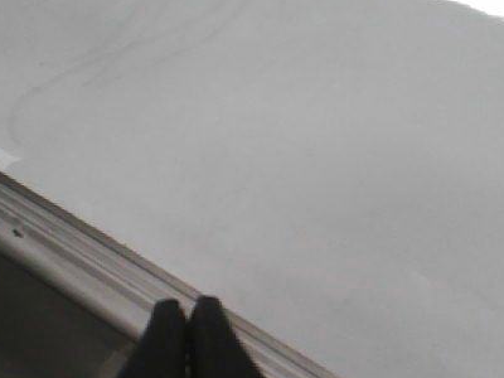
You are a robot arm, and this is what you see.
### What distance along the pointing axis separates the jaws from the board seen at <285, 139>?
2.4 in ahead.

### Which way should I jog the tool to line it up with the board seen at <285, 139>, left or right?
From what I can see, right.

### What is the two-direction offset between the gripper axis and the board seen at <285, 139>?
The gripper should go 1.0 in to the right and 0.8 in up.

